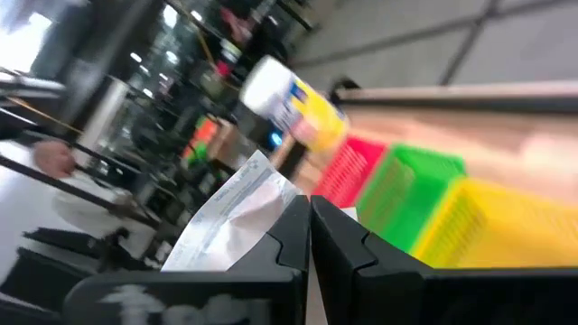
1. Give me the range from the camera to the spot at (x=304, y=108). [centimetres] Tell me briefly.
Roughly 57.9 cm from the viewpoint.
2. Looking at this photo, what's the depth of the spot at (x=554, y=194)? [centimetres] Tell me briefly.
It's 26.9 cm away.
3. What's the z-distance of the spot at (x=16, y=200) from the camera? [centimetres] Tell me briefly.
Approximately 290.6 cm.
4. the camera and the spot at (x=508, y=220) less than 20 cm apart?
no
5. Depth of the spot at (x=347, y=243) from the viewer? [centimetres] Tell me briefly.
Estimated at 6.9 cm.
6. Let me know the depth of the spot at (x=358, y=60). [centimetres] Tell me briefly.
That's 286.9 cm.
7. Guess how far the spot at (x=56, y=116) is from the lens. [centimetres] Tell me briefly.
The camera is 371.7 cm from the spot at (x=56, y=116).
